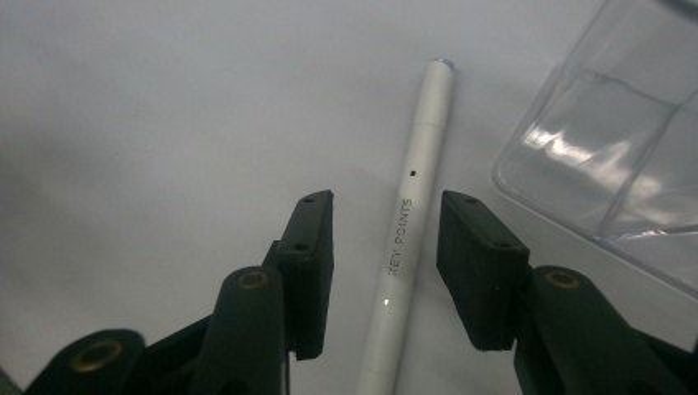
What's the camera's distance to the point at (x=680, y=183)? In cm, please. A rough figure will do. 12 cm
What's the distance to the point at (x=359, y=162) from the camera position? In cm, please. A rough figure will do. 15 cm
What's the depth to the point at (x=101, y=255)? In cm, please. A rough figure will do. 17 cm
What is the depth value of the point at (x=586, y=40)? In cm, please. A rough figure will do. 14 cm
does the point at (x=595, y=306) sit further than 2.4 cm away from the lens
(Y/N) Y
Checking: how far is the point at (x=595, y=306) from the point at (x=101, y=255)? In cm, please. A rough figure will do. 19 cm
